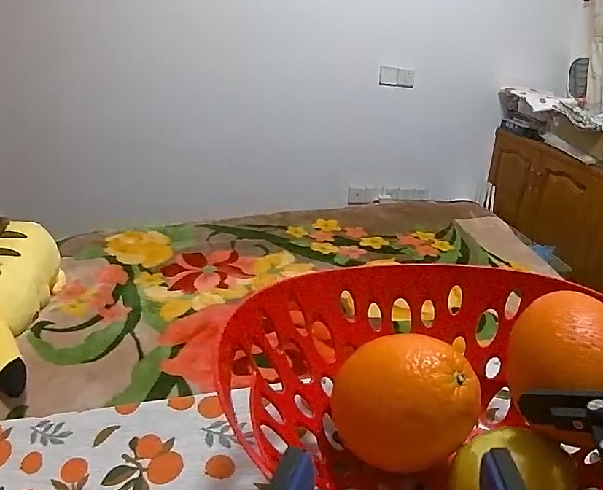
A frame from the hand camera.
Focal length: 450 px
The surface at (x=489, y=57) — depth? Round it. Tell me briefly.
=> Close to 200cm.
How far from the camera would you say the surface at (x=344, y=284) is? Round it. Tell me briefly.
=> 29cm.
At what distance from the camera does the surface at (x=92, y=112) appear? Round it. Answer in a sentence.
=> The camera is 179cm from the surface at (x=92, y=112).
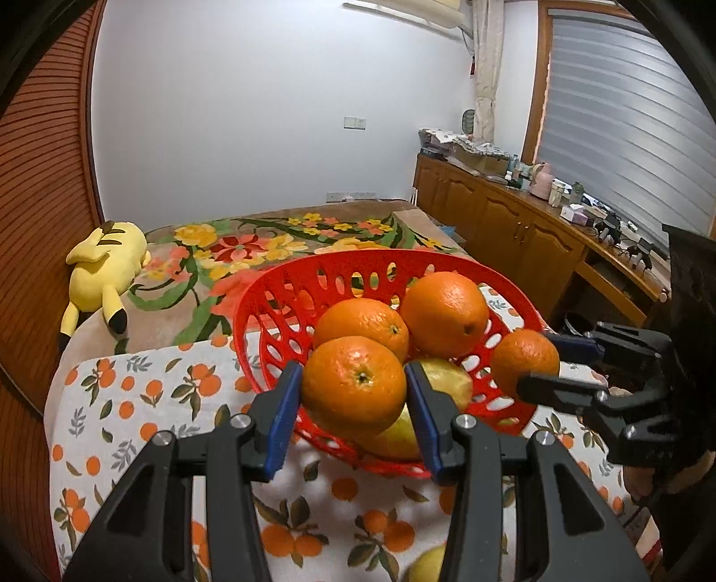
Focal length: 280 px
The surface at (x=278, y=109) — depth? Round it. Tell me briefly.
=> Close to 149cm.
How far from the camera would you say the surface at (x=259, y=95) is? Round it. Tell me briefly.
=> 138cm.
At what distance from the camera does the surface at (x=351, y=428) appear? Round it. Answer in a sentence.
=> The camera is 10cm from the surface at (x=351, y=428).
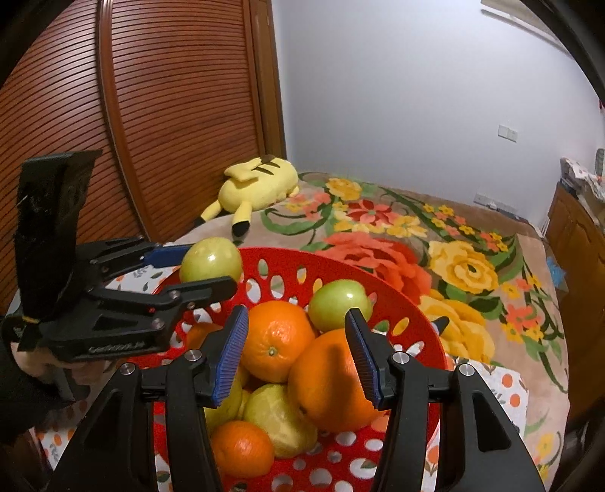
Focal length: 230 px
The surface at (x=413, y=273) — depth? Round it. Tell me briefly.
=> Close to 69cm.
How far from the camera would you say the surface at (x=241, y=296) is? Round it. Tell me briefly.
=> 25cm.
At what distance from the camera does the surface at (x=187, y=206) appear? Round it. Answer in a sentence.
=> The camera is 86cm from the surface at (x=187, y=206).
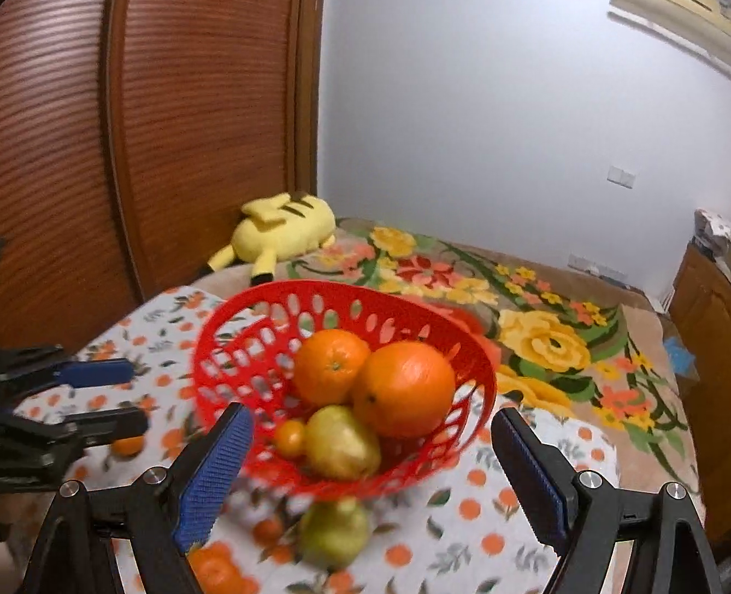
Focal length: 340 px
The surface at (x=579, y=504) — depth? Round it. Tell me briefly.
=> Close to 6cm.
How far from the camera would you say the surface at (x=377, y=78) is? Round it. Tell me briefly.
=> 181cm.
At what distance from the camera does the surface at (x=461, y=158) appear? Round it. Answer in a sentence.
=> The camera is 186cm from the surface at (x=461, y=158).
